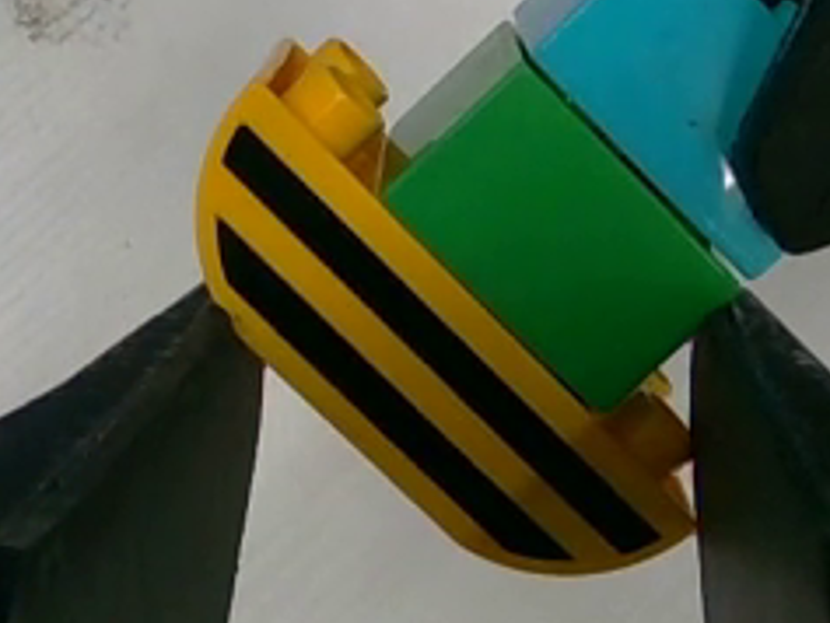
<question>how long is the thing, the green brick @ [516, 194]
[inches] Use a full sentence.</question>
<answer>The maximum extent of the green brick @ [516, 194] is roughly 1.3 in.</answer>
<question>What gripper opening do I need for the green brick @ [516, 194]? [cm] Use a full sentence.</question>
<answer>From the image, the width of the green brick @ [516, 194] is estimated at 1.9 cm.</answer>
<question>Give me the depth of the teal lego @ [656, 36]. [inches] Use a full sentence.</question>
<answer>The distance from the camera to the teal lego @ [656, 36] is 5.0 in.</answer>
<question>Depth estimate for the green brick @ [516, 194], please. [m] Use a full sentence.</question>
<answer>The green brick @ [516, 194] is at a depth of 0.128 m.</answer>
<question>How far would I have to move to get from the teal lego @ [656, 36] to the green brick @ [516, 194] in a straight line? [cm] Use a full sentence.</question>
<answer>Between the teal lego @ [656, 36] and the green brick @ [516, 194], the distance is 1.9 cm.</answer>
